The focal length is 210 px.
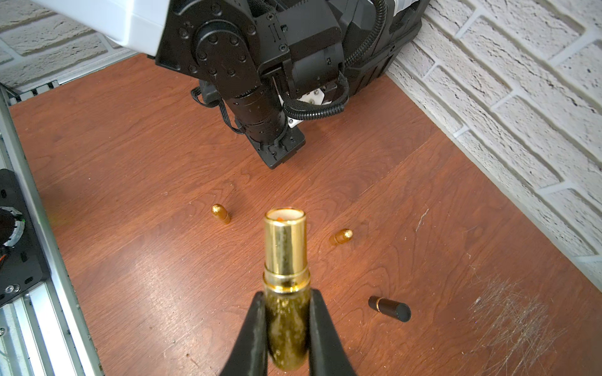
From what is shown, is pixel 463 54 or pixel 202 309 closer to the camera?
pixel 202 309

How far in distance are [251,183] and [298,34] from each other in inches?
9.76

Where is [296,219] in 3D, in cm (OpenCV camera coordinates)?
(0.2, 1.1, 7.1)

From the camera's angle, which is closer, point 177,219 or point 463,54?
point 177,219

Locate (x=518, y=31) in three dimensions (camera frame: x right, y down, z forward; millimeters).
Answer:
(355, -221, 328)

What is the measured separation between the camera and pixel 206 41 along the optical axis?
0.149 metres

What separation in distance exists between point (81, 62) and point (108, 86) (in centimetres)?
13.2

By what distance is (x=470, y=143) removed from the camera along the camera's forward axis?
46.1 centimetres

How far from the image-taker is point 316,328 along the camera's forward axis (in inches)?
2.55

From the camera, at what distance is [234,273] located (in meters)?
0.335

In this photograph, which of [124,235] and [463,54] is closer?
[124,235]

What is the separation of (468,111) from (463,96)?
29 millimetres

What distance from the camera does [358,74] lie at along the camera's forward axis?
360mm

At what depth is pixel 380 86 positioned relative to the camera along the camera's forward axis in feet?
1.603

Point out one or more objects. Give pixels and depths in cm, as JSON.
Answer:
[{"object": "wooden table", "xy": [130, 163], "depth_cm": 38.0}, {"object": "black lipstick", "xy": [388, 308], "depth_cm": 28.1}]

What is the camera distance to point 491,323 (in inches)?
13.49

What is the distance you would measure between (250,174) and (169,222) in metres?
0.152

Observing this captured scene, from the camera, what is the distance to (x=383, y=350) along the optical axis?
319 millimetres
